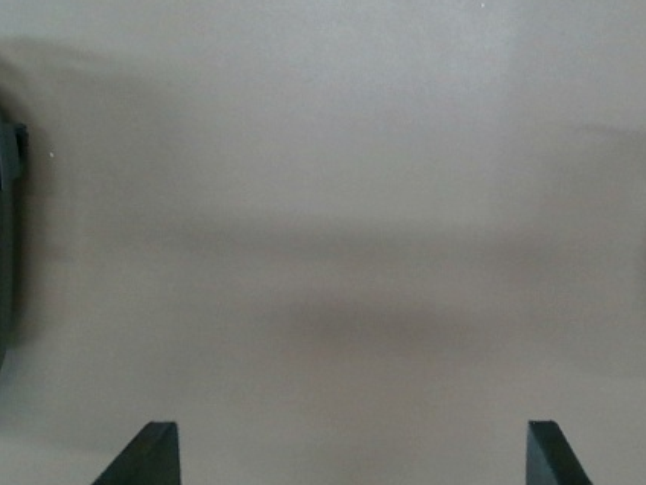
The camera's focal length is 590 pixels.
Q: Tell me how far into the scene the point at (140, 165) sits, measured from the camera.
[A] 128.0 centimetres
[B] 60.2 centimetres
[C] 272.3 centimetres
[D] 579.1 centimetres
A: B
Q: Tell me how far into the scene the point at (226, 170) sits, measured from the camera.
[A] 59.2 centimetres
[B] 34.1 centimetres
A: A
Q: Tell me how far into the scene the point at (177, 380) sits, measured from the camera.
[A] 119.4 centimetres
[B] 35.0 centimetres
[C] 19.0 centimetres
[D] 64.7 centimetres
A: D
